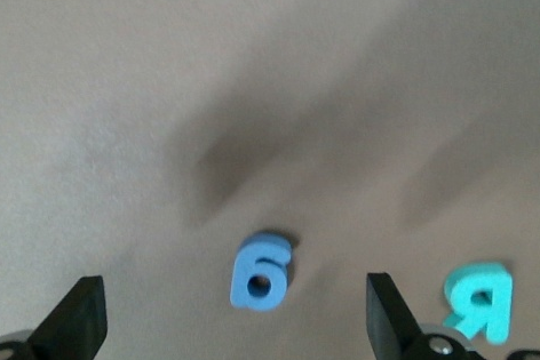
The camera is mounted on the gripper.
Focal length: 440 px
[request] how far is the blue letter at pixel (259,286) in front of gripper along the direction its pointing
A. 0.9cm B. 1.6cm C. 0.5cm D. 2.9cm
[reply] D
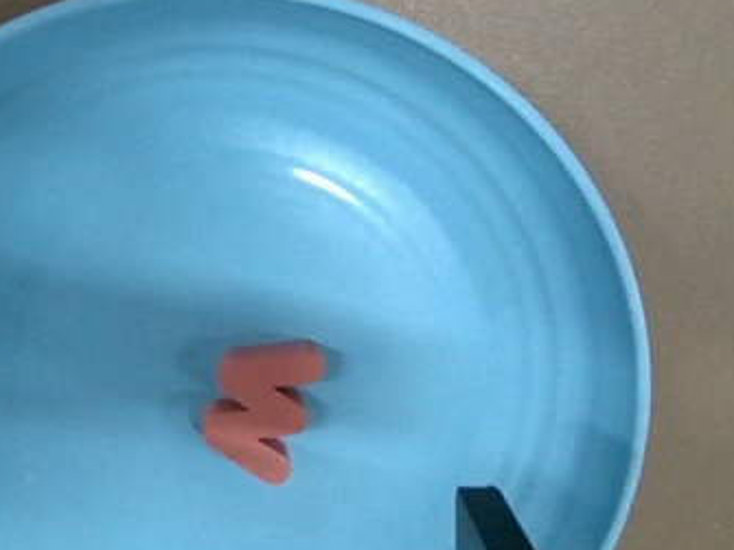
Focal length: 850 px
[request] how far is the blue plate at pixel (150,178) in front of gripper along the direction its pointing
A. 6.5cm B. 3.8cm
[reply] B
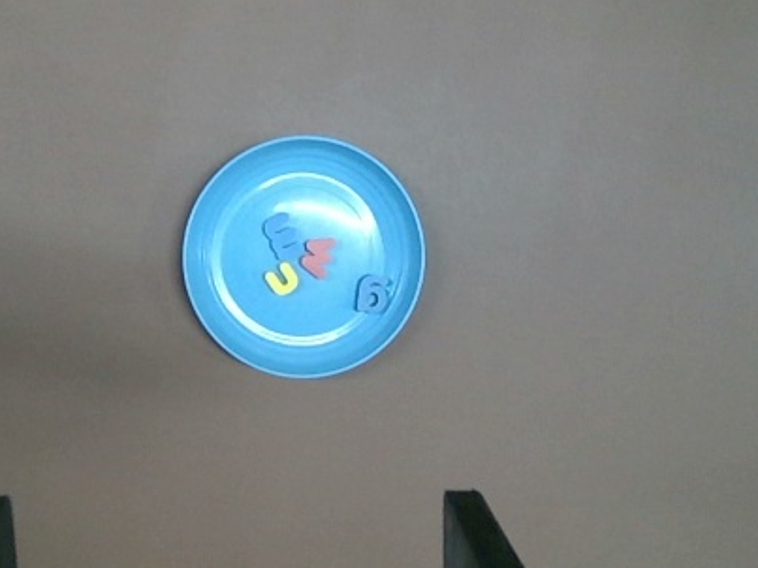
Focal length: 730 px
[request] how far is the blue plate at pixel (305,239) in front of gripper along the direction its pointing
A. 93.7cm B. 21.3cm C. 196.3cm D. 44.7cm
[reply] D
